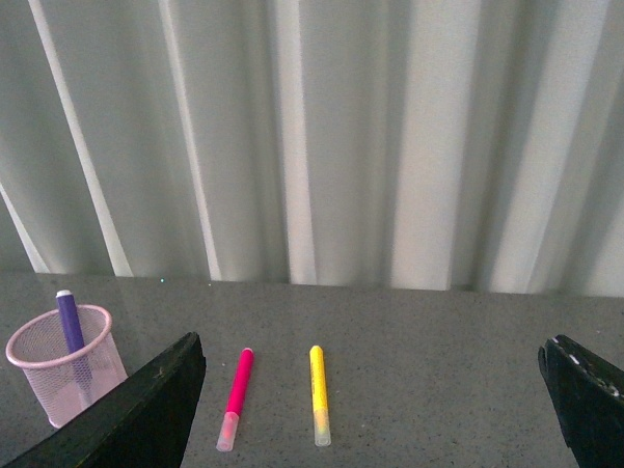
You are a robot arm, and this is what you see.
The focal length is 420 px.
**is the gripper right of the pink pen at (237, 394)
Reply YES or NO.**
YES

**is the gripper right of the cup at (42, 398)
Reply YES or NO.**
YES

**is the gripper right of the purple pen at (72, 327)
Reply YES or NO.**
YES

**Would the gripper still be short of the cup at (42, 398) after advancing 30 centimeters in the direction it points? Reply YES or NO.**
NO

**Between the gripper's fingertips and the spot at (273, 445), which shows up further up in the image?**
the gripper's fingertips

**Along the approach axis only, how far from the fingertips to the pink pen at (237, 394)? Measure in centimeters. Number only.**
23.5

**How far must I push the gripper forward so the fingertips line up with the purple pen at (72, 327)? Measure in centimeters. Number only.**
23.8

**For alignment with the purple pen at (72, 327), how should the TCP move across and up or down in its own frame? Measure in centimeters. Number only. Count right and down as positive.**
[-26.7, 19.6]

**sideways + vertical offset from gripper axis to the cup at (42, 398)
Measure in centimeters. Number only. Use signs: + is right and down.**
[-29.0, 25.0]

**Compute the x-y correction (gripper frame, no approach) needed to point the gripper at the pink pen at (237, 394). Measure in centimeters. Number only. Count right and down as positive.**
[-11.3, 28.7]

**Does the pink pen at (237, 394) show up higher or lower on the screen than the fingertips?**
lower

